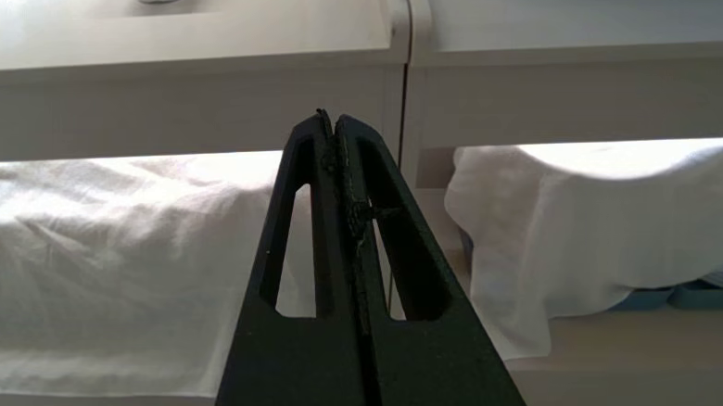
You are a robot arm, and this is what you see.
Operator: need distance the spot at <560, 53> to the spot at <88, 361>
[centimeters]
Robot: Straight line: 70.4 cm.
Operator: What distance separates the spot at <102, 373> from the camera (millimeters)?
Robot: It's 797 mm away.
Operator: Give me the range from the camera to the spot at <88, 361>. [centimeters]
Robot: Depth: 80.1 cm.
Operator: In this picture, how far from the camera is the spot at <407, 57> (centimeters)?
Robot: 46.5 cm.
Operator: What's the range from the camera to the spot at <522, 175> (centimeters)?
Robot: Somewhere near 77.7 cm.
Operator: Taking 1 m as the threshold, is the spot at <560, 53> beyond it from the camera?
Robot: No.
